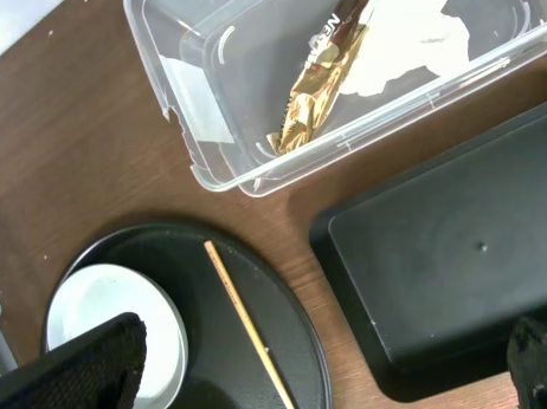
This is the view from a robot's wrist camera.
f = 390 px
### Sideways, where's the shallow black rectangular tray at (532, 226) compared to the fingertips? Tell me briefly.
Estimate: 18.0cm right.

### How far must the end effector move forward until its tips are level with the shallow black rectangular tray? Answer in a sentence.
The shallow black rectangular tray is 22.2cm ahead.

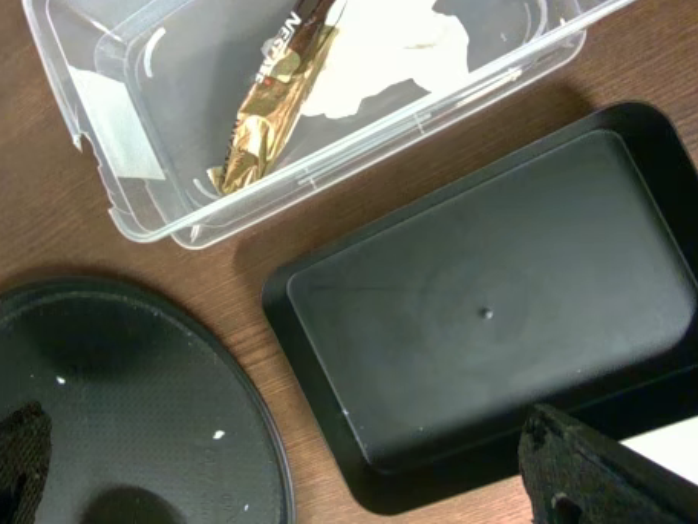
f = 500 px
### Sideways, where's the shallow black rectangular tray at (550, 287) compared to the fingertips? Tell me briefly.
Estimate: 18.0cm right.

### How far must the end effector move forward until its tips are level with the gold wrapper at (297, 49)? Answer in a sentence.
The gold wrapper is 25.2cm ahead.

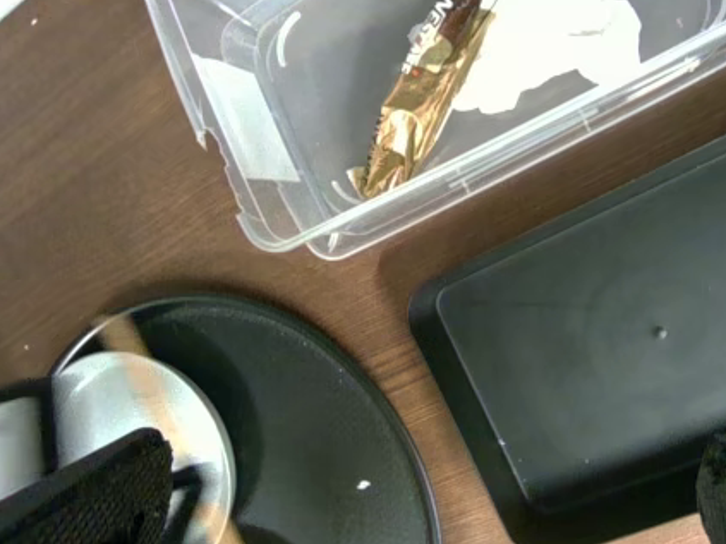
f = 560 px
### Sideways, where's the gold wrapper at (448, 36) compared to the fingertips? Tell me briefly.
Estimate: 0.8cm right.

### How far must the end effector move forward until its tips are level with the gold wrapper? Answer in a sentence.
The gold wrapper is 25.2cm ahead.

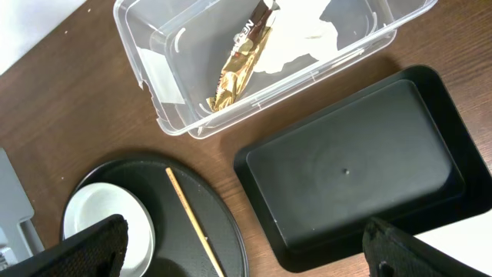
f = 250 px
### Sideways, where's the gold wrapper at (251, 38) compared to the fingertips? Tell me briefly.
Estimate: 0.8cm right.

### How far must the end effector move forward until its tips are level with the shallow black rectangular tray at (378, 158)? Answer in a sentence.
The shallow black rectangular tray is 22.2cm ahead.

